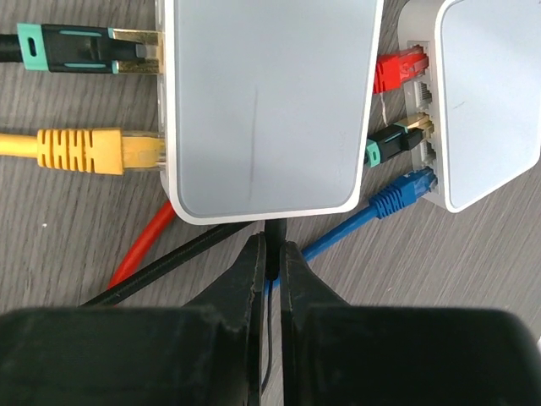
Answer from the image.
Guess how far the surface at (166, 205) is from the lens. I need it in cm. about 13.9 centimeters
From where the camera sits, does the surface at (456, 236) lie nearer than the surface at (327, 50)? no
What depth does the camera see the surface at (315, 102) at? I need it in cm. about 11.6 centimeters
